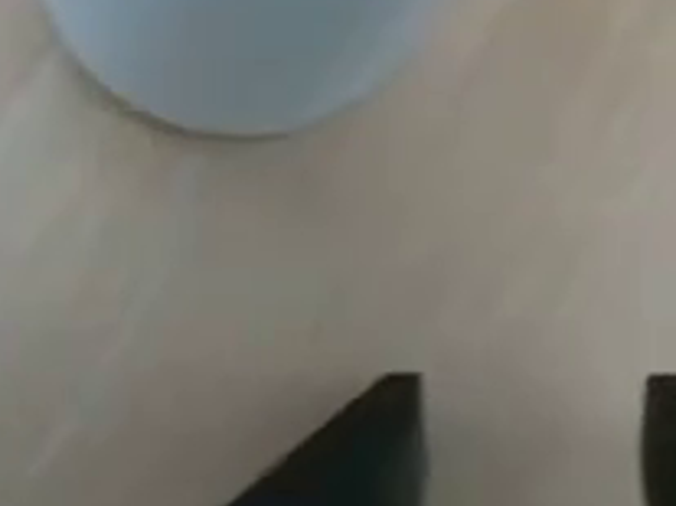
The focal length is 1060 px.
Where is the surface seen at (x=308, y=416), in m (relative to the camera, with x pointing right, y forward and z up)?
(-0.003, 0.102, -0.016)

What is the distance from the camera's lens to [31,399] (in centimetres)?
9.5

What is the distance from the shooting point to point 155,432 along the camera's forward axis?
9.7cm

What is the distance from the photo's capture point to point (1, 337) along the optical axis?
96mm

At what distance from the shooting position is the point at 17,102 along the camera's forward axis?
0.10 metres

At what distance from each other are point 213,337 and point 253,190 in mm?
15

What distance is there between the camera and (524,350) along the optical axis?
0.352 ft

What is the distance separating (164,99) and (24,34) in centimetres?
1.6

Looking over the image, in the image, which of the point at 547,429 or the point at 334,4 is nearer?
the point at 334,4

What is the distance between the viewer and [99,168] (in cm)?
9.9

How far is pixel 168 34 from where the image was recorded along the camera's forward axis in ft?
0.27

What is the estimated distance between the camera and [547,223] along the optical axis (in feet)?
0.36

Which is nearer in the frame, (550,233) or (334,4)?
(334,4)

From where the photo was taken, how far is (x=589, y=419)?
0.355 feet

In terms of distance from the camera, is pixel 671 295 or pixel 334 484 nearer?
pixel 334 484

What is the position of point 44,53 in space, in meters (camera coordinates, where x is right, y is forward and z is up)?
(-0.027, 0.100, 0.019)

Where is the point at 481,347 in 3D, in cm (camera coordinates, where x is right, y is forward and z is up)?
(1.5, 10.6, -1.0)

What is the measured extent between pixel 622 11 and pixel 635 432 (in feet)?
0.16

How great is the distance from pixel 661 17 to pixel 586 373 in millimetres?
44

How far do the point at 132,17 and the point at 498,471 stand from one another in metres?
0.06

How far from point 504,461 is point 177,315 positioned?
3.5cm
